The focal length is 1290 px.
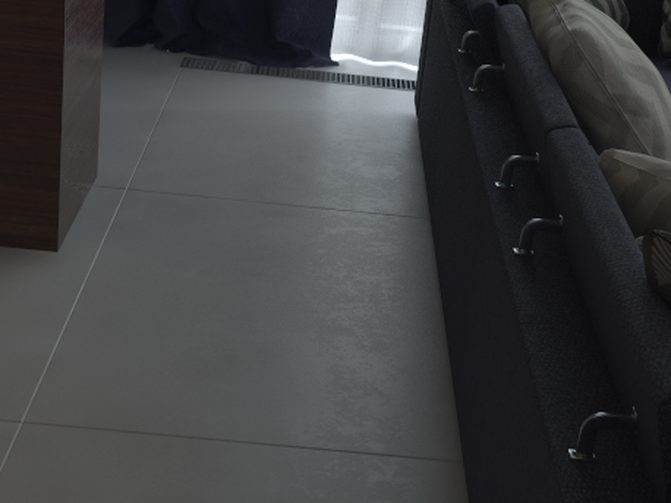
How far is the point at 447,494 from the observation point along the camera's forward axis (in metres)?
2.17

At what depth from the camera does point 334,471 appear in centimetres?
220

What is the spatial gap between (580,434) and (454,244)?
1.12 m

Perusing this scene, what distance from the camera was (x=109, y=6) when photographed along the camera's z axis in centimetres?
423

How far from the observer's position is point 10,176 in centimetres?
277

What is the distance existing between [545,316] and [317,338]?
2.86 feet

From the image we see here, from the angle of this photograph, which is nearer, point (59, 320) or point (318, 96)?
point (59, 320)

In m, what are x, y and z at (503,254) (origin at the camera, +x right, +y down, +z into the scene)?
(0.26, 0.00, 1.98)

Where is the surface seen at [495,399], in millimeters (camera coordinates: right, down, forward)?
(234, 214, 1904)

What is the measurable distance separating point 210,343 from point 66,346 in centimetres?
27

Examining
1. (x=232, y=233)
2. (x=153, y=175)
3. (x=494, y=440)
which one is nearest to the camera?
(x=494, y=440)

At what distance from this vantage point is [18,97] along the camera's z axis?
269 cm

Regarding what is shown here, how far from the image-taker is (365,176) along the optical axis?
135 inches

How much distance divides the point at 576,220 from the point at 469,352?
52 cm

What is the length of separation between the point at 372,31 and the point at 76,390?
2.33m

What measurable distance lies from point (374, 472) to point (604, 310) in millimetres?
720

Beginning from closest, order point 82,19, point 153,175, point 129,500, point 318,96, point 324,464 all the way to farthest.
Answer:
point 129,500 < point 324,464 < point 82,19 < point 153,175 < point 318,96

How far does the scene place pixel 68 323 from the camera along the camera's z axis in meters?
2.56

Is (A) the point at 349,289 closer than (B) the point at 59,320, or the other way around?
(B) the point at 59,320

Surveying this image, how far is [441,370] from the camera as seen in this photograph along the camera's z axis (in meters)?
2.54

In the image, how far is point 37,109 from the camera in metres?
2.70

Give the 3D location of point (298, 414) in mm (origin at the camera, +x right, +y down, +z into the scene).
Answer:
(-66, 287, 2343)

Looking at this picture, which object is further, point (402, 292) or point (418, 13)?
point (418, 13)
